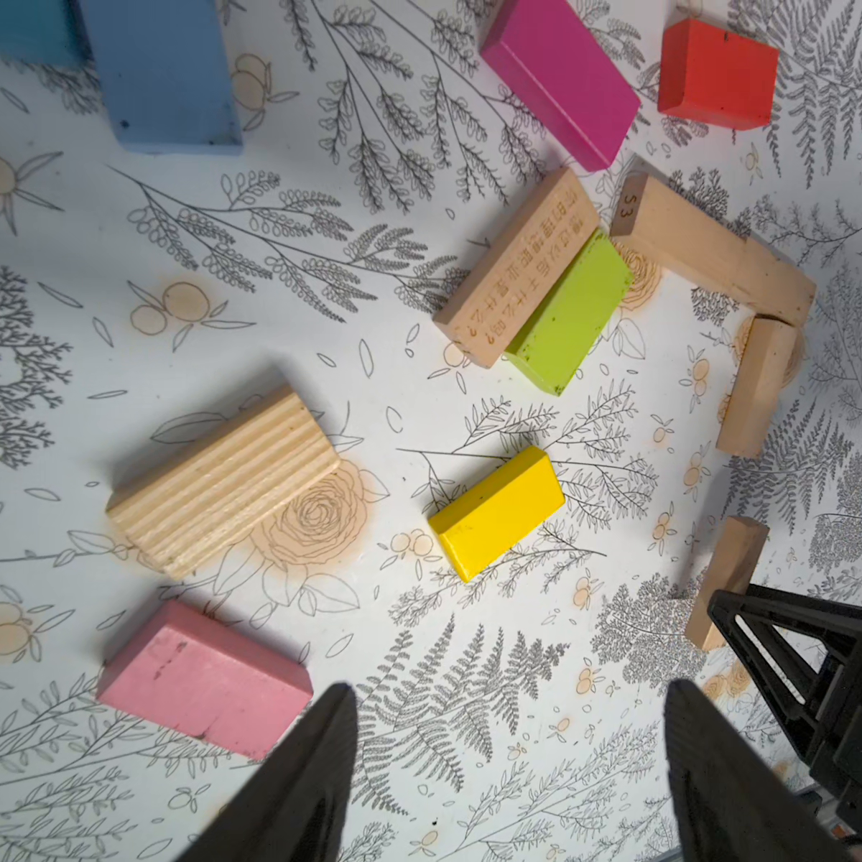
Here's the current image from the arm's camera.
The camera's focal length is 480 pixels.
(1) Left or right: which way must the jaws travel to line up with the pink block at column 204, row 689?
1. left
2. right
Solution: 1
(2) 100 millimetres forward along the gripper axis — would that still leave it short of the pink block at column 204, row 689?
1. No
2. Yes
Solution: 1
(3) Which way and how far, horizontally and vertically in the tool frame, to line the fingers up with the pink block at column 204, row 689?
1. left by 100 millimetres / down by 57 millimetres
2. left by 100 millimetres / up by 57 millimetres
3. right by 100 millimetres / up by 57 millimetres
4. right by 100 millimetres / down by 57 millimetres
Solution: 1
